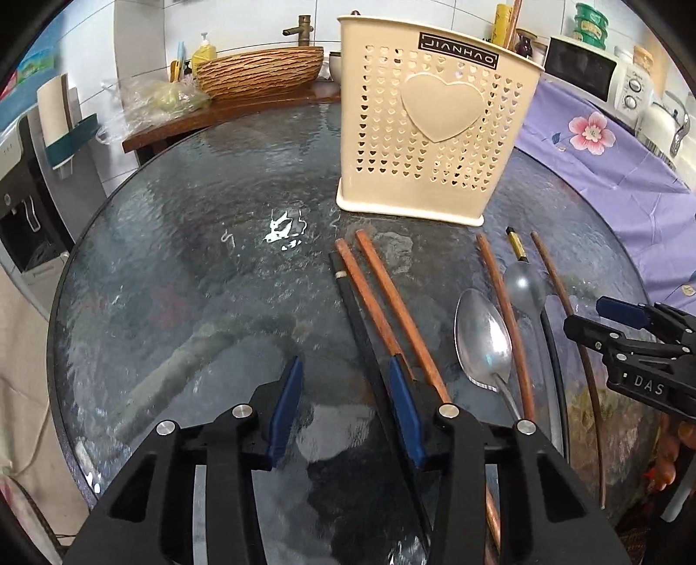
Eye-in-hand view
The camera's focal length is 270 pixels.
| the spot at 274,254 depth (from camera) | 7 inches |
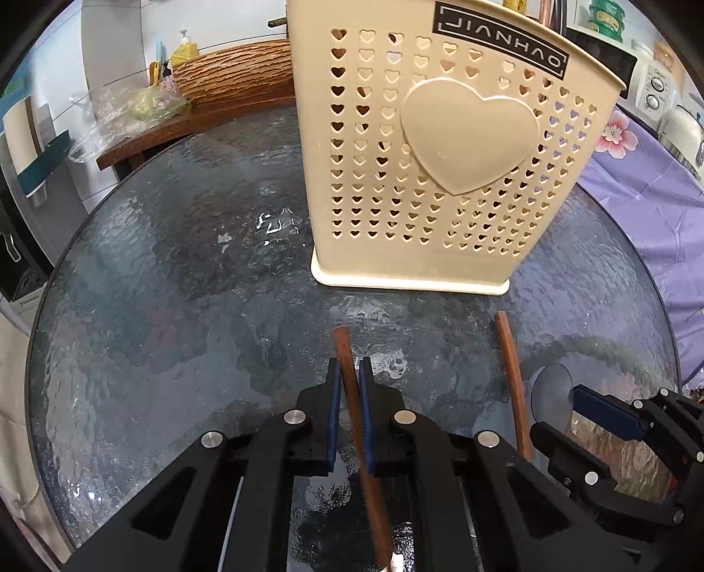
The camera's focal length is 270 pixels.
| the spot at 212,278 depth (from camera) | 6 inches |
